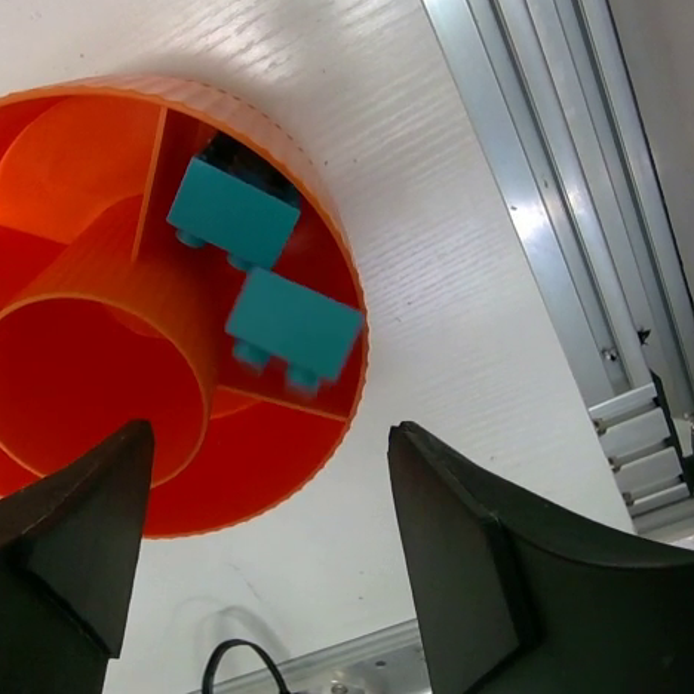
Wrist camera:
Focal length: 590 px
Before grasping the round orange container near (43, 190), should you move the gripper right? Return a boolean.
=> False
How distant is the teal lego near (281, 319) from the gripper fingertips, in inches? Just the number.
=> 1.2
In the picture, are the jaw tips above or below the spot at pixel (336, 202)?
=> Below
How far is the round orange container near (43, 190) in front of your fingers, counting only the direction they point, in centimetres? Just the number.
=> 10.8
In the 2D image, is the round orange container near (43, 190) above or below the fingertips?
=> Above
